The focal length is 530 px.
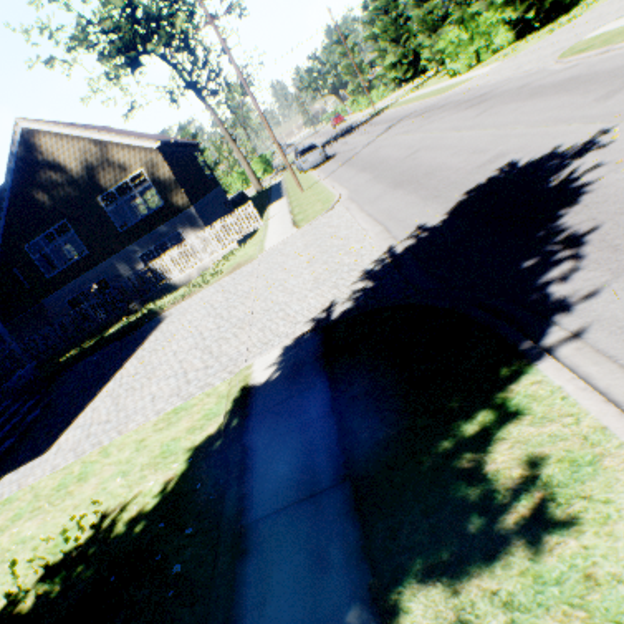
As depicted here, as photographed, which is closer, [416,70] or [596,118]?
[596,118]

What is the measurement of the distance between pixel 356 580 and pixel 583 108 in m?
12.9

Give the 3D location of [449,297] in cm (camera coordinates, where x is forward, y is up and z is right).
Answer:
(754, 17, 183)

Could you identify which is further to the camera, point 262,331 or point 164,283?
point 164,283

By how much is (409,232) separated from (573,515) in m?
8.53

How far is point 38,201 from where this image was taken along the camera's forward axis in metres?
27.0

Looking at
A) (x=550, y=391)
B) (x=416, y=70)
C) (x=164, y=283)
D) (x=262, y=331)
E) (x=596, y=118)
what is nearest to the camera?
(x=550, y=391)

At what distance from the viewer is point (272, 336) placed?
9.91 m

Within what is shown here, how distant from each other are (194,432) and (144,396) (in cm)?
353

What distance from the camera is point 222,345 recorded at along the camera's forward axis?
37.0 ft

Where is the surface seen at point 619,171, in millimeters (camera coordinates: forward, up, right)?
(8536, 2007, 4445)

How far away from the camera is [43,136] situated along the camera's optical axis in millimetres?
26141

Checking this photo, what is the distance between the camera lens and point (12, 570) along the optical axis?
6.58 m

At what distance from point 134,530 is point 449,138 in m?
17.3

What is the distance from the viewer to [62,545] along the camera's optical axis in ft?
21.8

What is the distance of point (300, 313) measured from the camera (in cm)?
1019

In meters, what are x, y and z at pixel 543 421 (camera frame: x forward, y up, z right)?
(4.31, -0.88, 1.79)

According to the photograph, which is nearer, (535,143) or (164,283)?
(535,143)

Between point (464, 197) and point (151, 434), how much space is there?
7.91 metres

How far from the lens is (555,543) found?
328cm

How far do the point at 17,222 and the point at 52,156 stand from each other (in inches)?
160

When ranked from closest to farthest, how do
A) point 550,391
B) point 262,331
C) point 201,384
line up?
1. point 550,391
2. point 201,384
3. point 262,331

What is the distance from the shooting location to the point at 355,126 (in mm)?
60297
